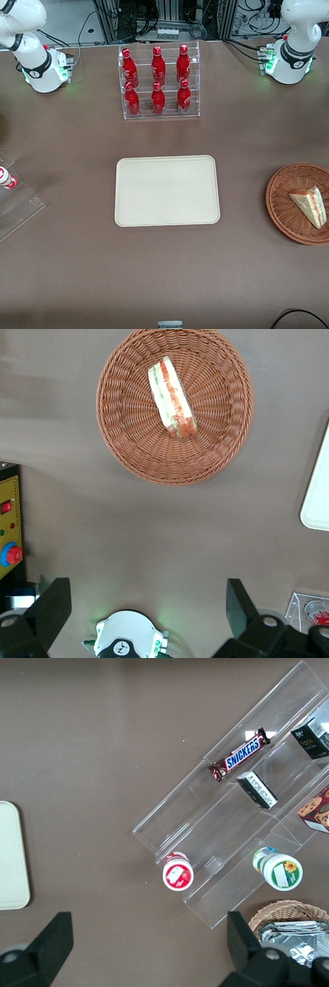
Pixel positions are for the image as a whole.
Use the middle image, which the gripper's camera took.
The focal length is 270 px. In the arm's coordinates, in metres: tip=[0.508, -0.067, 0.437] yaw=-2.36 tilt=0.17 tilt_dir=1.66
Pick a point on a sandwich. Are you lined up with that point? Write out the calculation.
Sandwich: at (172, 397)
Going straight down, the gripper lands at: (184, 464)
Error right in the image ~ -0.016 m
Error up in the image ~ 0.126 m
Image right, in the arm's axes = (cos(yaw), sin(yaw)) = (cos(-2.36), sin(-2.36)) = (-0.710, -0.704)
Image up, in the arm's axes = (-sin(yaw), cos(yaw)) = (0.704, -0.710)
Move = error right * image right + error up * image up = -0.016 * (-0.710, -0.704) + 0.126 * (0.704, -0.710) = (0.100, -0.078) m
New position = tip + move = (0.508, -0.067) + (0.100, -0.078) = (0.608, -0.145) m
Distance to move = sqrt(0.100**2 + (-0.078)**2) = 0.127 m
Lined up (within 0.02 m)? 0.127 >= 0.02, so no
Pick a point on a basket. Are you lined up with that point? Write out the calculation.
Basket: at (127, 424)
Going straight down, the gripper lands at: (184, 464)
Error right in the image ~ -0.118 m
Error up in the image ~ 0.081 m
Image right, in the arm's axes = (cos(yaw), sin(yaw)) = (cos(-2.36), sin(-2.36)) = (-0.710, -0.704)
Image up, in the arm's axes = (-sin(yaw), cos(yaw)) = (0.704, -0.710)
Move = error right * image right + error up * image up = -0.118 * (-0.710, -0.704) + 0.081 * (0.704, -0.710) = (0.141, 0.026) m
New position = tip + move = (0.508, -0.067) + (0.141, 0.026) = (0.649, -0.041) m
Distance to move = sqrt(0.141**2 + 0.026**2) = 0.143 m
Lined up (within 0.02 m)? 0.143 >= 0.02, so no
